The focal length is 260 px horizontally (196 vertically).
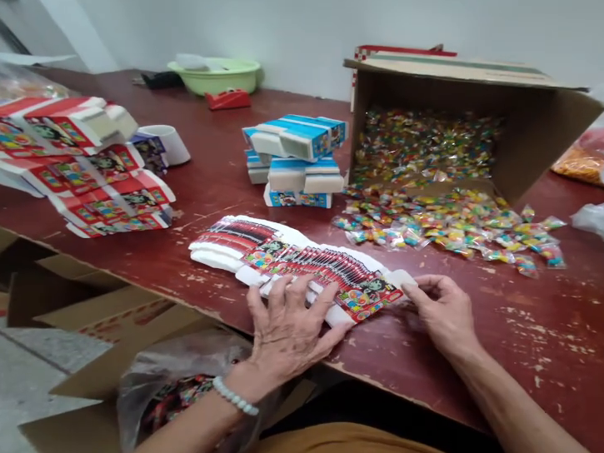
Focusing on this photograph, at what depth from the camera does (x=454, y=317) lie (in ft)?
0.842

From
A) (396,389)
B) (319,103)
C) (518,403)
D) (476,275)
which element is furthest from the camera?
(319,103)

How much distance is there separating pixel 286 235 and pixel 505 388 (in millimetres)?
388

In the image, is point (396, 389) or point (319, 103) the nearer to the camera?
point (396, 389)

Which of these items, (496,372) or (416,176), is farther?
(416,176)

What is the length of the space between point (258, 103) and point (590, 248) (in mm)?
1323

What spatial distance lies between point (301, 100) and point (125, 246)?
1.065 m

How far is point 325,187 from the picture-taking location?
19.76 inches

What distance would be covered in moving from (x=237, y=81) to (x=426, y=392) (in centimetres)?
137.5

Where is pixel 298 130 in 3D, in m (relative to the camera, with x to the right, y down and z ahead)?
(0.000, -0.214, 0.481)

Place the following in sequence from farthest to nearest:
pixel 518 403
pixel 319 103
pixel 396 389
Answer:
pixel 319 103, pixel 396 389, pixel 518 403

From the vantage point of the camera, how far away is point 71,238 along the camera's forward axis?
57.0cm

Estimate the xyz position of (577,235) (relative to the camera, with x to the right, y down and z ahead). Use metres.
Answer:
(0.562, 0.023, 0.438)

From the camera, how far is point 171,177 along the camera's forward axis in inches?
28.72

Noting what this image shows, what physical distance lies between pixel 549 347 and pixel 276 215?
1.732 ft

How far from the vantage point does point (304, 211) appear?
0.571m

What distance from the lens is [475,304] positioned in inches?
13.51

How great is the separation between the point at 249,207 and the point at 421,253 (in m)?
0.369

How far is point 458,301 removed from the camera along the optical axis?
10.86 inches

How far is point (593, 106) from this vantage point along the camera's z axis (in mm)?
334

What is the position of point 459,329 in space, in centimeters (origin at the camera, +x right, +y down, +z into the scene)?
(16.9, 14.9, 24.6)

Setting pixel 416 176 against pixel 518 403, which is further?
pixel 416 176

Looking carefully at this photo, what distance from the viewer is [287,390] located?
2.270 ft
